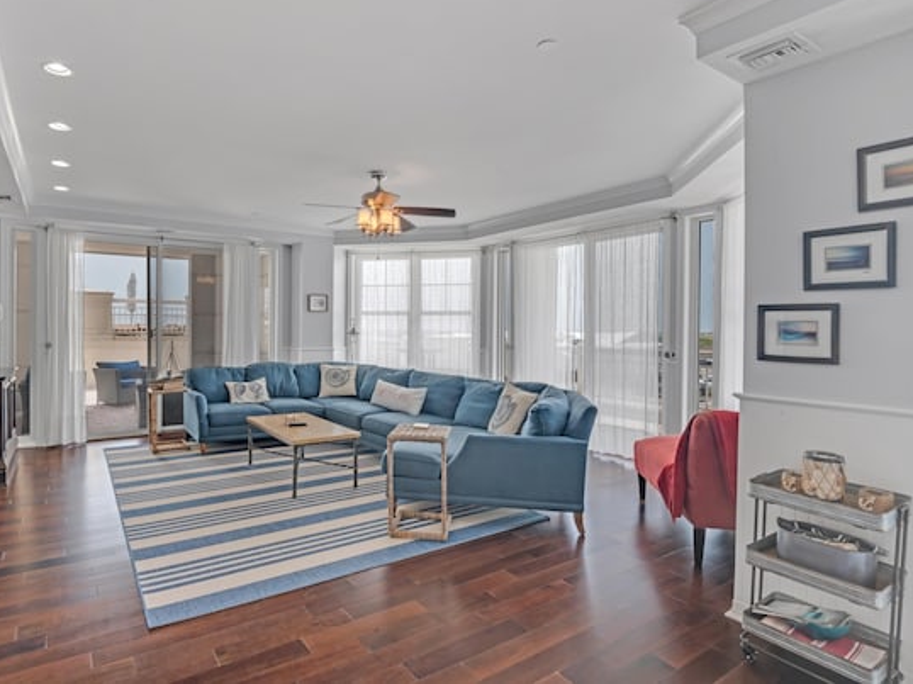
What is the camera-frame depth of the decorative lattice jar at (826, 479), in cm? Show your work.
Opposite edges: (824, 450), (824, 500)
Actual span across the view ≈ 18.8 cm
Span in pixels = 500 − 450 = 50 px
Focal length ≈ 570 px
Distance from the camera = focal length × actual span / span in pixels = 570 × 18.8 / 50 = 214.3 cm
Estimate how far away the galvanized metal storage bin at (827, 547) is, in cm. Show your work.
Opposite edges: (776, 534), (878, 568)
Actual span across the view ≈ 40.8 cm
Span in pixels = √((878 − 776)² + (568 − 534)²) = 108 px
Distance from the camera = focal length × actual span / span in pixels = 570 × 40.8 / 108 = 215.3 cm
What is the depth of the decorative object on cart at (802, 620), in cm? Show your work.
Opposite edges: (752, 606), (849, 632)
Actual span across the view ≈ 38.6 cm
Span in pixels = √((849 − 752)² + (632 − 606)²) = 100 px
Distance from the camera = focal length × actual span / span in pixels = 570 × 38.6 / 100 = 220.0 cm
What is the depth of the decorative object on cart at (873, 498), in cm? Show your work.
Opposite edges: (856, 498), (896, 503)
Actual span across the view ≈ 14.2 cm
Span in pixels = √((896 − 856)² + (503 − 498)²) = 40 px
Distance from the camera = focal length × actual span / span in pixels = 570 × 14.2 / 40 = 202.3 cm
